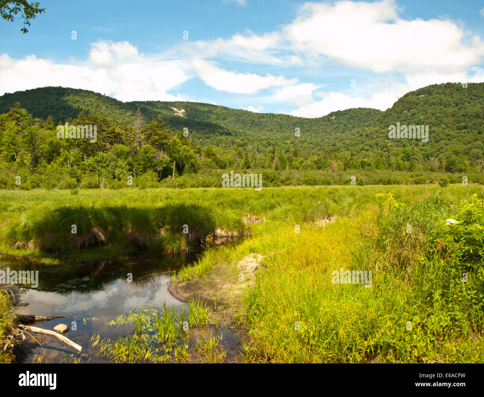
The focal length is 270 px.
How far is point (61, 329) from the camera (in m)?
6.117
